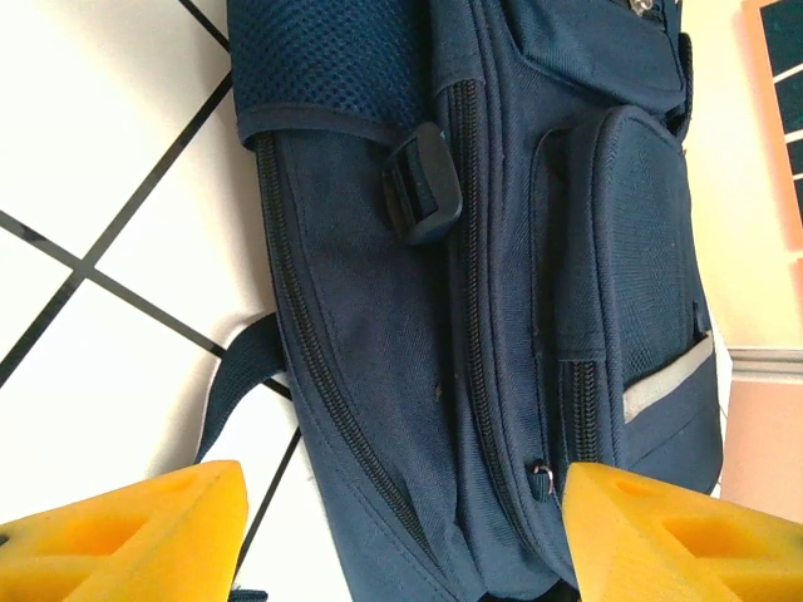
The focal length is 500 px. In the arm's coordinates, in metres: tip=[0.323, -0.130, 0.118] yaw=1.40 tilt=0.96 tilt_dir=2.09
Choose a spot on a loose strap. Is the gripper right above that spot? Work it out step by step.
Loose strap: pixel (232, 389)
Spot straight below the gripper: (168, 423)
Gap right in the picture: about 0.020 m
Gap up in the picture: about 0.010 m
Picture right, in the arm's axes = (cos(yaw), sin(yaw)) = (cos(1.40), sin(1.40)) = (0.170, 0.985)
Picture up, in the arm's axes = (-sin(yaw), cos(yaw)) = (-0.985, 0.170)
Move = gap right * picture right + gap up * picture up = 0.020 * (0.170, 0.985) + 0.010 * (-0.985, 0.170) = (-0.006, 0.021) m
New position = tip + move = (0.323, -0.130) + (-0.006, 0.021) = (0.317, -0.109) m
Distance to move = sqrt((-0.006)^2 + 0.021^2) = 0.022 m
Lined up (within 0.02 m)? 0.022 >= 0.02, so no
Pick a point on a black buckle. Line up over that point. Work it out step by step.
Black buckle: pixel (420, 188)
Spot straight below the gripper: (168, 423)
Gap right in the picture: about 0.045 m
Gap up in the picture: about 0.075 m
Picture right, in the arm's axes = (cos(yaw), sin(yaw)) = (cos(1.40), sin(1.40)) = (0.170, 0.985)
Picture up, in the arm's axes = (-sin(yaw), cos(yaw)) = (-0.985, 0.170)
Move = gap right * picture right + gap up * picture up = 0.045 * (0.170, 0.985) + 0.075 * (-0.985, 0.170) = (-0.066, 0.057) m
New position = tip + move = (0.323, -0.130) + (-0.066, 0.057) = (0.257, -0.073) m
Distance to move = sqrt((-0.066)^2 + 0.057^2) = 0.087 m
Lined up before the move (within 0.02 m)? 0.087 >= 0.02, so no
